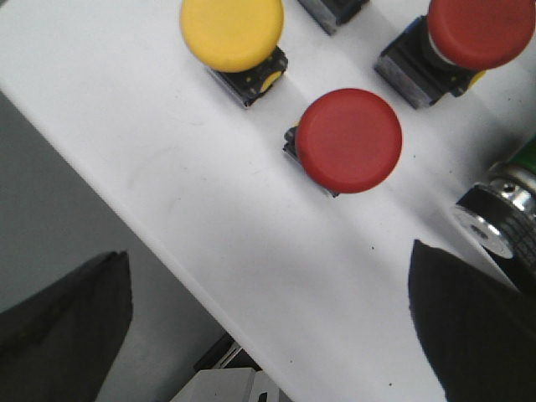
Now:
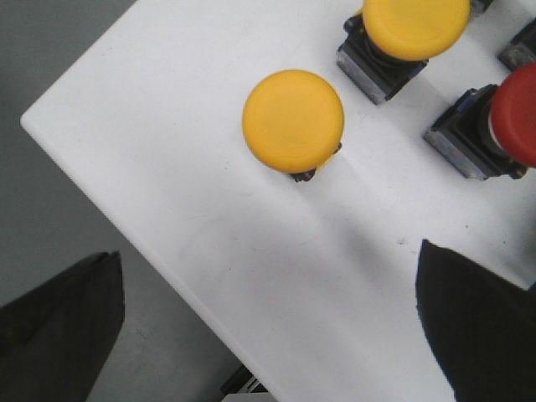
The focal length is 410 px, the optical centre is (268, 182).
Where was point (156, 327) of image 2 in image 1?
hidden
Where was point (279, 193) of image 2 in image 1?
[231, 122]
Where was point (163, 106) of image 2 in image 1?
[112, 32]
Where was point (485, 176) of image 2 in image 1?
[430, 100]
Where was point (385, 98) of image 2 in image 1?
[337, 23]
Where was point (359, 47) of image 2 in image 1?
out of view
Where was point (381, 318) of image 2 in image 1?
[330, 246]
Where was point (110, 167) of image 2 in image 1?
[57, 94]
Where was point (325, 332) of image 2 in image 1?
[275, 261]
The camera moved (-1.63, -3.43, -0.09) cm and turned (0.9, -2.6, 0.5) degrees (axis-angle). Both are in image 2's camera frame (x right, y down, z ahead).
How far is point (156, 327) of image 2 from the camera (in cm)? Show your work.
Match in image 1: hidden, so can't triangulate
Depth by eye ≈ 95.7 cm
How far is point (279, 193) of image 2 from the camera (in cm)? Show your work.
Match in image 1: (231, 122)
Lens distortion: small
Without the rotation = (231, 122) rotated by (-0.9, 2.6, -0.5) degrees = (249, 129)
Parallax in y = 129 - 193 = -64 px
Pixels from centre = 129 - 182 = -53 px
Depth = (focal length · move down - pixels from centre · move ahead) / parallax = (410 · (-3.43) - (-53) · (-0.09)) / (-64) = (-1406.3 - 4.77) / (-64) = -1411.07 / (-64) = 22.0 cm
